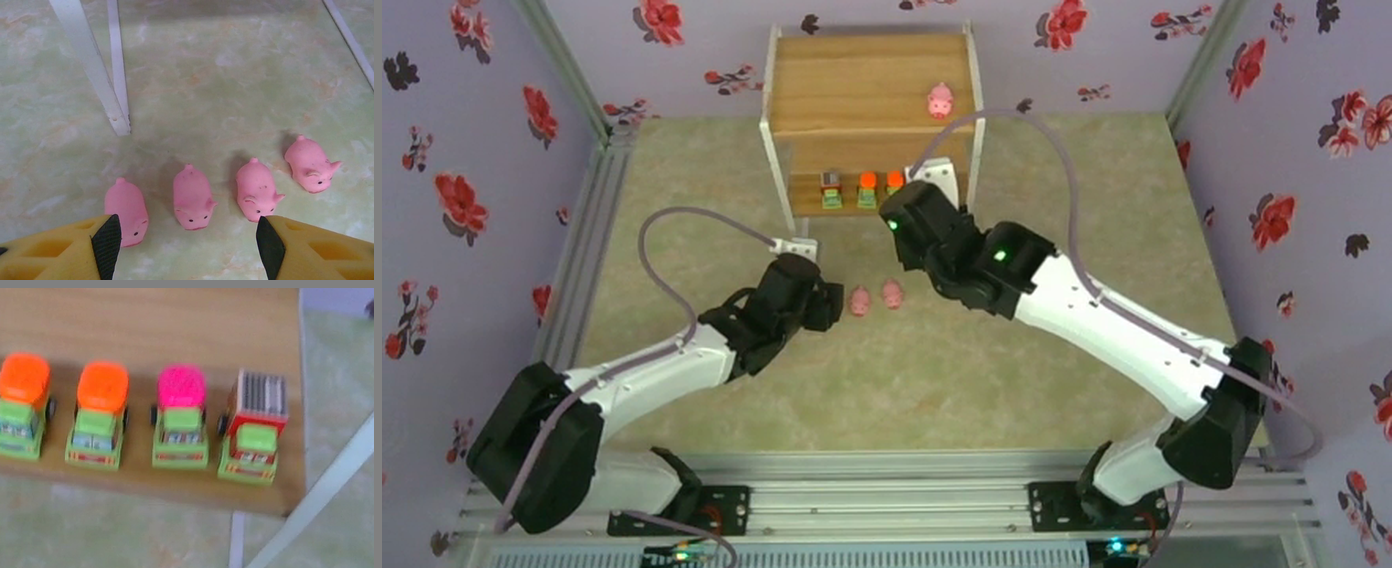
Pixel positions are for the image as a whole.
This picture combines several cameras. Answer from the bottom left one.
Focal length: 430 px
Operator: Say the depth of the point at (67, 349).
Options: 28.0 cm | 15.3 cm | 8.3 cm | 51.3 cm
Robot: 28.0 cm
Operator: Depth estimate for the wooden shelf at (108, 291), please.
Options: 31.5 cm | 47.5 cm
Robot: 31.5 cm
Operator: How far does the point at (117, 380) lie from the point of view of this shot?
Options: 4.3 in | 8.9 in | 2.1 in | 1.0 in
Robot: 8.9 in
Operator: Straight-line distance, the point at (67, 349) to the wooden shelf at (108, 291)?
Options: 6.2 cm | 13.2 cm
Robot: 6.2 cm
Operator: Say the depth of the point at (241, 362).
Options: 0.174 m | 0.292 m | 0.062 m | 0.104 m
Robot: 0.292 m
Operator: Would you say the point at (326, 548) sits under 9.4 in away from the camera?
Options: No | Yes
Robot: No
